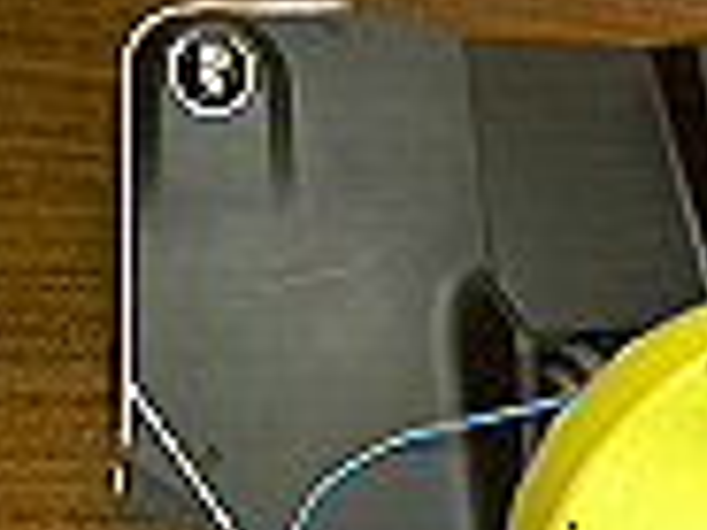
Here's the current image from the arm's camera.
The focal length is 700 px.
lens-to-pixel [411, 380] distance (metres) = 0.43
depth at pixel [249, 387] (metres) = 0.41
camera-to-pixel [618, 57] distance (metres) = 0.58
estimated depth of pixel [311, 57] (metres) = 0.47
